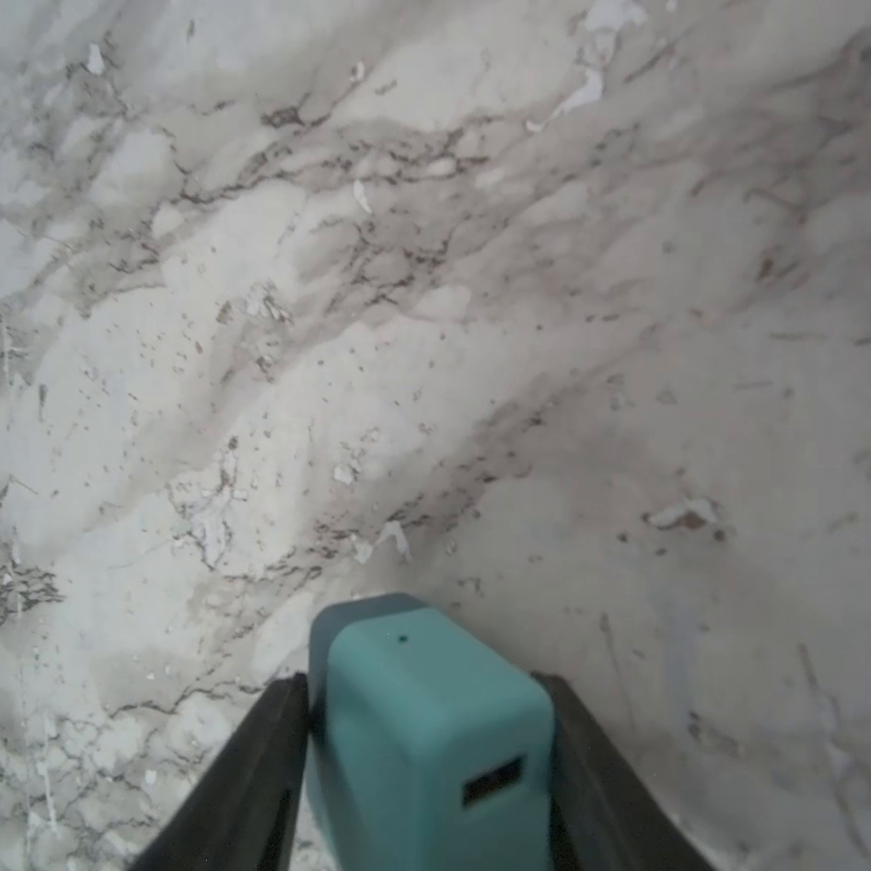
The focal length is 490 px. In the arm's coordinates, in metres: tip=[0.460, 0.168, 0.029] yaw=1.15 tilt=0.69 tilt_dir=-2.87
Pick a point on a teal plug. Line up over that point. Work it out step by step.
Teal plug: pixel (427, 739)
Where the gripper would land: (406, 710)
Error right in the image: about 0.015 m
Error up in the image: about 0.010 m (measured in the arm's xy plane; from this camera angle, the point appears below the landing spot)
Image right, in the arm's axes = (cos(yaw), sin(yaw)) = (cos(1.15), sin(1.15)) = (0.408, 0.913)
Image up, in the arm's axes = (-sin(yaw), cos(yaw)) = (-0.913, 0.408)
Move = error right * image right + error up * image up = 0.015 * (0.408, 0.913) + 0.010 * (-0.913, 0.408) = (-0.003, 0.018) m
Target = tip + move = (0.460, 0.168) + (-0.003, 0.018) = (0.457, 0.186) m
Length of the move = sqrt((-0.003)^2 + 0.018^2) = 0.018 m
Lined up to begin with (within 0.02 m)? 0.018 < 0.02, so yes
